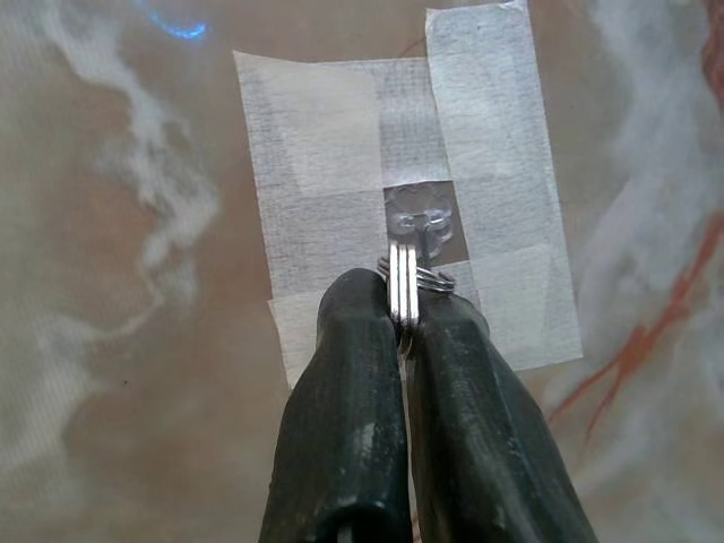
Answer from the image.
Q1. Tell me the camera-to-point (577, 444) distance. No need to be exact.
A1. 17 cm

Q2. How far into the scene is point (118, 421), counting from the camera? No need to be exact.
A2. 13 cm

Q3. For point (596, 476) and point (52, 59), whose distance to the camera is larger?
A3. point (596, 476)

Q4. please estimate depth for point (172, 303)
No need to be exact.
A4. 12 cm

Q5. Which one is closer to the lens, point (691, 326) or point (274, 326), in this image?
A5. point (274, 326)

